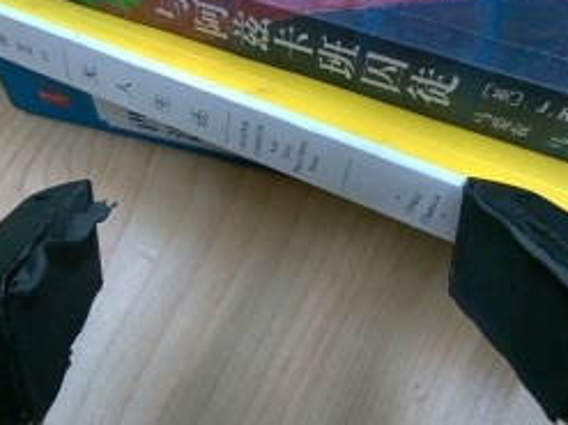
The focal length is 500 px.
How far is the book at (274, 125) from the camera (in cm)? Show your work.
Physical span ≈ 2.1 cm
Endpoints: (262, 164), (292, 74)
Span in the image = √((292 − 262)² + (164 − 74)²) = 95 px
Distance = focal length × physical span / span in the image = 500 × 2.1 / 95 = 11.1 cm
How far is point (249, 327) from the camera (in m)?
0.133
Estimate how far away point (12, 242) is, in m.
0.079
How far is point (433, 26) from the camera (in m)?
0.099
